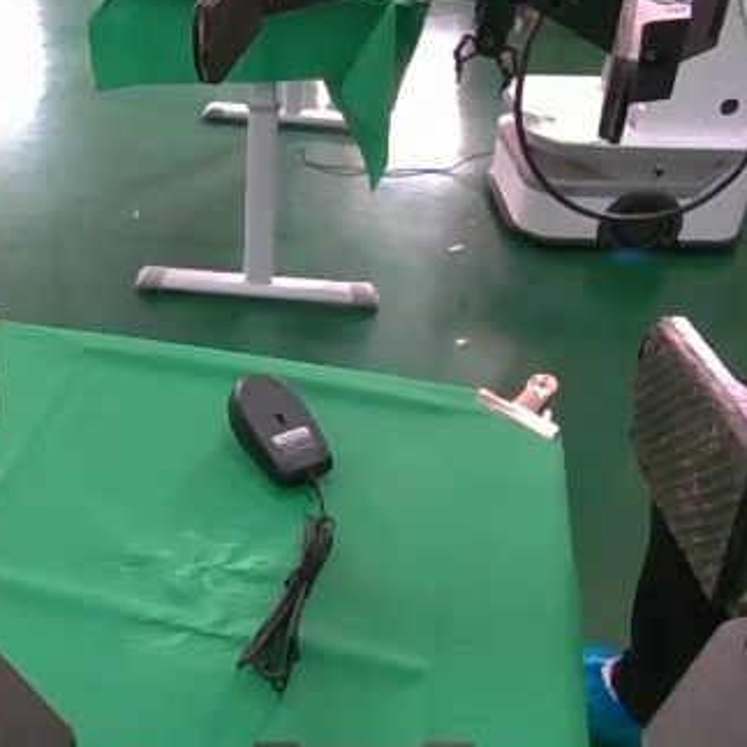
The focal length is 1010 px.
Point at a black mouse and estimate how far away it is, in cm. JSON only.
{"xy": [280, 426], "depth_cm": 80.9}
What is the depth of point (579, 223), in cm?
252.2
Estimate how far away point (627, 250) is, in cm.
255.3
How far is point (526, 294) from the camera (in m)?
2.367
